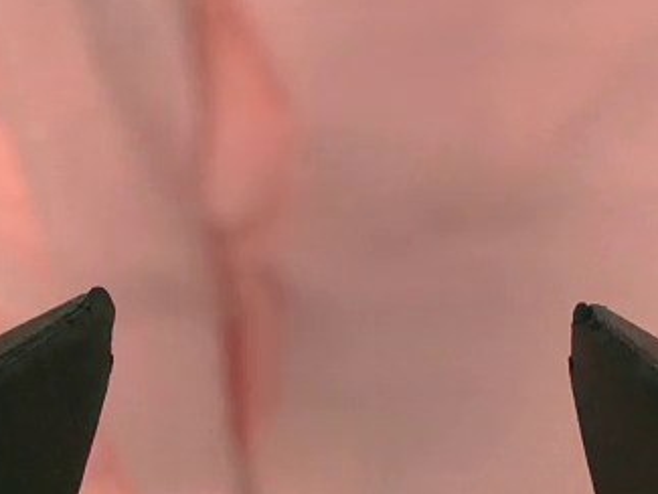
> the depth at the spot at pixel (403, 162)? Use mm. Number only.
277
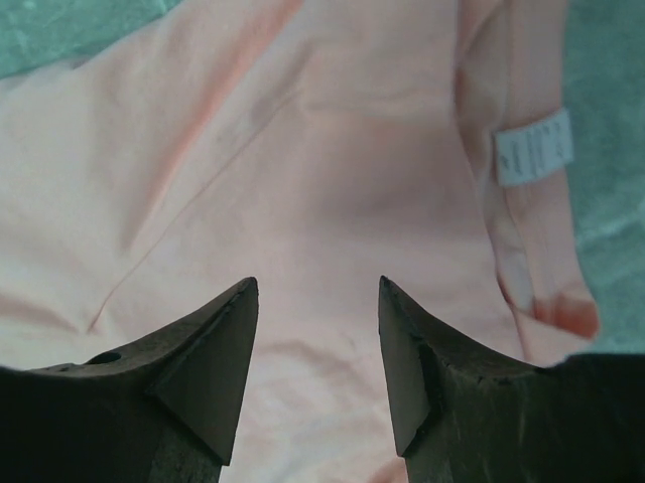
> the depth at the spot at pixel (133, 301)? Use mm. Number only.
212
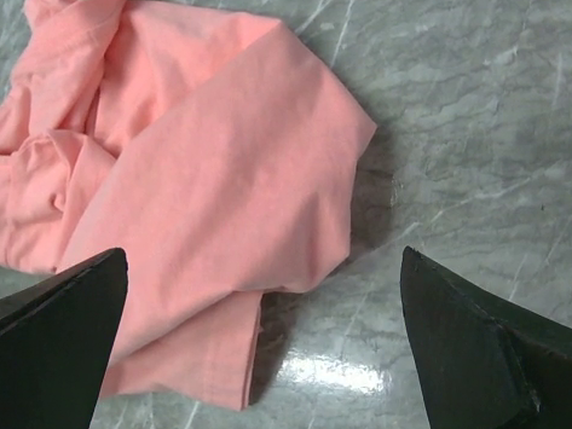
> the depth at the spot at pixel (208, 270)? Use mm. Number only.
229
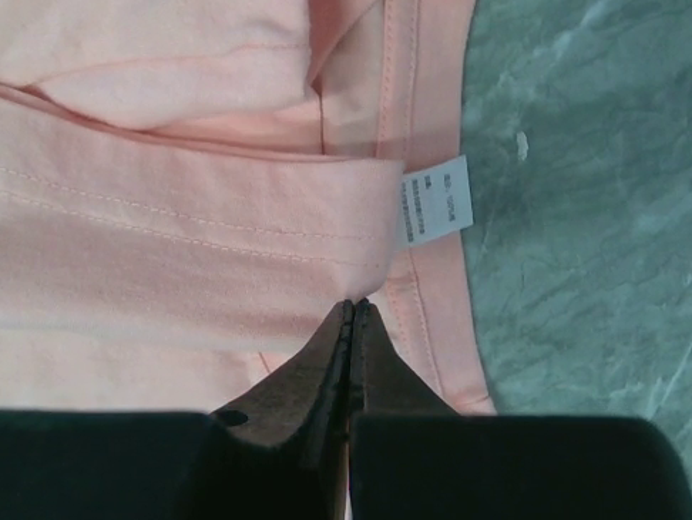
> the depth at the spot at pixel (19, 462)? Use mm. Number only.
34
